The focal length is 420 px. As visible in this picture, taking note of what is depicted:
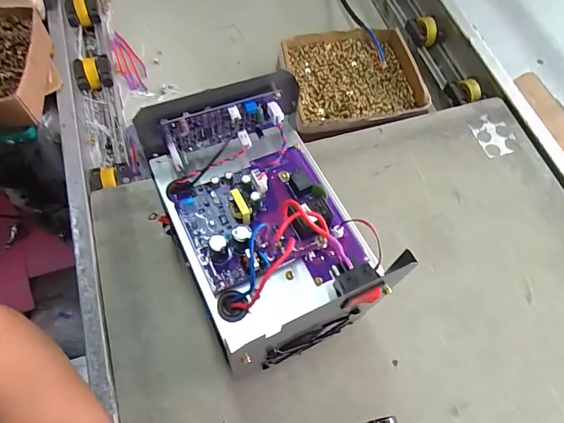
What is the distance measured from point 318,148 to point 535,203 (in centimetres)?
29.0

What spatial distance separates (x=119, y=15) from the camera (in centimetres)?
100.9

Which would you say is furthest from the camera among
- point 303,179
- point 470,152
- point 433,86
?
point 433,86

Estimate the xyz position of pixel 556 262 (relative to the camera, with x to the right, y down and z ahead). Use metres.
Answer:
(0.332, 0.062, 0.522)

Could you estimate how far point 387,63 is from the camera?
72.3 centimetres

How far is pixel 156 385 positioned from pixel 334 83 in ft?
1.719

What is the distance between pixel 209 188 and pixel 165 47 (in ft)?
2.550

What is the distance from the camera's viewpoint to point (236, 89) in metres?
0.372

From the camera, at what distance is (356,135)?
602 mm

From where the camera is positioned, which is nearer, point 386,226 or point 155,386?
point 155,386

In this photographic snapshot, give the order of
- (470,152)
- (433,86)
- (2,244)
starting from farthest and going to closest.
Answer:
(2,244) > (433,86) > (470,152)

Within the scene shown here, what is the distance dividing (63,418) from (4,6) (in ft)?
1.897

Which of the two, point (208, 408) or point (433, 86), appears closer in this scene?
point (208, 408)

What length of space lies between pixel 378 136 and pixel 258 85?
0.271 m

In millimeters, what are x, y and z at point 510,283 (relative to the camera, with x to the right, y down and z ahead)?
(271, 86, 511)

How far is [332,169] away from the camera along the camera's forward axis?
0.573 metres

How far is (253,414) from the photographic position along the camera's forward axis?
0.422 meters

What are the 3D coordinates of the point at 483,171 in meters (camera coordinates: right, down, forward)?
(0.270, -0.053, 0.580)

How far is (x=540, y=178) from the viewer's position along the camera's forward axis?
0.580m

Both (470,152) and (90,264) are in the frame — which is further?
(470,152)

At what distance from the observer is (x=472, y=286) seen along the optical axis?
50.7cm

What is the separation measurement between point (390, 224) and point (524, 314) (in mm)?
182

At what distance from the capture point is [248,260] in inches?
13.31
